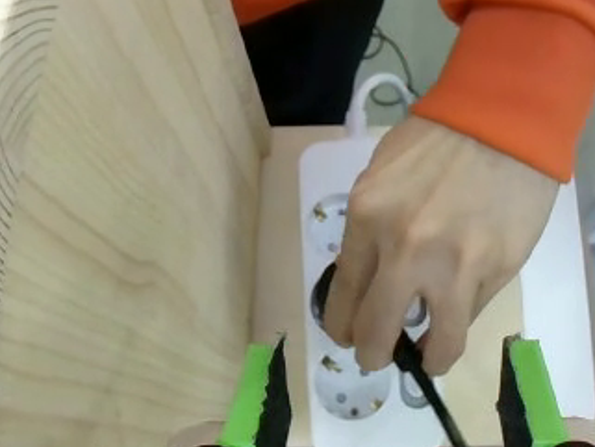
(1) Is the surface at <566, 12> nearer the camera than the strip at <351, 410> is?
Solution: Yes.
